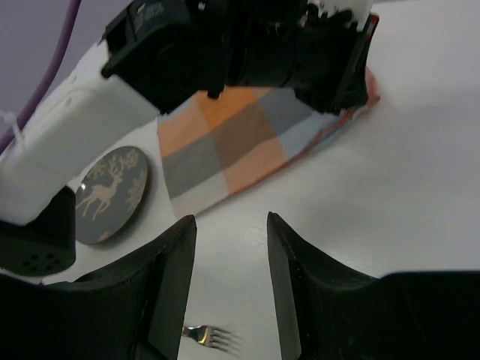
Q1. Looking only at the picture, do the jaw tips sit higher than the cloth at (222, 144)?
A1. no

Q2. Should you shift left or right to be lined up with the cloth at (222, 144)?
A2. left

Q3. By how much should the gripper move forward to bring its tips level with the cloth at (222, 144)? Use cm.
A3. 29

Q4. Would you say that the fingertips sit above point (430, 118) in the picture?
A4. no

